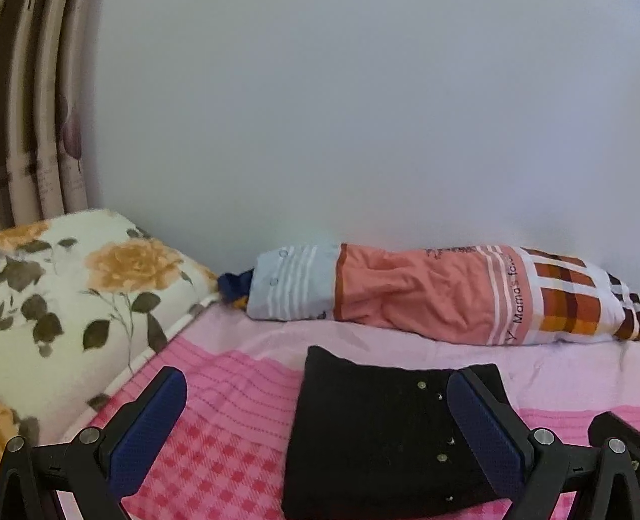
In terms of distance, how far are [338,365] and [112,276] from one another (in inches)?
14.66

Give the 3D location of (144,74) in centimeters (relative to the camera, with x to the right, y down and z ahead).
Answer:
(-40.3, -44.2, 53.5)

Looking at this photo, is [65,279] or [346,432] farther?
[65,279]

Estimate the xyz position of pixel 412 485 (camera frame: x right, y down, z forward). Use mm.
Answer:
(93, 220, 232)

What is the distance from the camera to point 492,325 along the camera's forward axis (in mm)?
447

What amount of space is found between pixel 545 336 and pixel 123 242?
0.799 m

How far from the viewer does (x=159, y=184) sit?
64.1cm

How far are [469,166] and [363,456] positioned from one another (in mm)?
511

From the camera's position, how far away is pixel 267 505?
0.228m

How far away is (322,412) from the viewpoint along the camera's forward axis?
32.0cm

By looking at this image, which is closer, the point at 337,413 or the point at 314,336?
the point at 337,413

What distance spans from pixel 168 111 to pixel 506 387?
832 millimetres

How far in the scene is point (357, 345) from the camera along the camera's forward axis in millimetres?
457

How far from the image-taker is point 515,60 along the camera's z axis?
0.399m

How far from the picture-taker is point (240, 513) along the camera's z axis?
216mm

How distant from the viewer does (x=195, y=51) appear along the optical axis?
19.99 inches

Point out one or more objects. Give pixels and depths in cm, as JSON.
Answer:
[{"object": "bed", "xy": [223, 501], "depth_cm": 22.6}]

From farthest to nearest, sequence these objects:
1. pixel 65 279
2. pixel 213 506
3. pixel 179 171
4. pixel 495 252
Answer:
pixel 179 171
pixel 495 252
pixel 65 279
pixel 213 506
